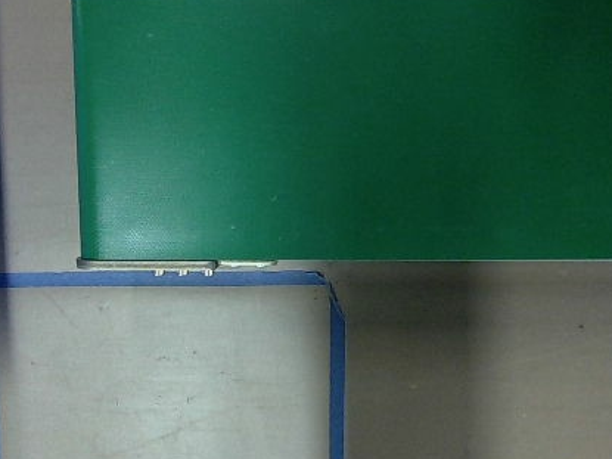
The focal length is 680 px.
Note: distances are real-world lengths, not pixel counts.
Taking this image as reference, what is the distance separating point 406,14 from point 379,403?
0.250 m

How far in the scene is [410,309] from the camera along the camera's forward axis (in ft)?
1.497

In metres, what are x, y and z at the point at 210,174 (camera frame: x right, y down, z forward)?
(-0.053, -0.030, 0.379)

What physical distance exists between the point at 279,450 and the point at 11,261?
0.730ft

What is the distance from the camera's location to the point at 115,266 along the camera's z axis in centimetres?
38.4

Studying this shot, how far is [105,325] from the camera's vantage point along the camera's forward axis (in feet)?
1.502

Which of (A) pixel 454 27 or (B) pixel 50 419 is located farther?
(B) pixel 50 419

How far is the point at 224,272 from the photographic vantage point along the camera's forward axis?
455 mm

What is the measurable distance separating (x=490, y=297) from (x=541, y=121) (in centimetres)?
13.0

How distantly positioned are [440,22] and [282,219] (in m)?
0.136

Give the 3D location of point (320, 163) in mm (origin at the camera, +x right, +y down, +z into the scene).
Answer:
(8, -37, 379)

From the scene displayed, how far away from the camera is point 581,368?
0.460 m

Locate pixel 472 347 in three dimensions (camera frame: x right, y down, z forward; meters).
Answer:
(0.111, 0.079, 0.459)

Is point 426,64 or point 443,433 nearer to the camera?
point 426,64

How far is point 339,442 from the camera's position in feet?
1.522

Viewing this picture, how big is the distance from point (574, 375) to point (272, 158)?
0.831ft

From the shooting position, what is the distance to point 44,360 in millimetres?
460

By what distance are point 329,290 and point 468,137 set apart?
0.458ft

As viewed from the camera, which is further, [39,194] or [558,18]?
[39,194]

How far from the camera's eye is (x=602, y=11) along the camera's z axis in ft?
1.220

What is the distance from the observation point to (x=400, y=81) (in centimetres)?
37.5
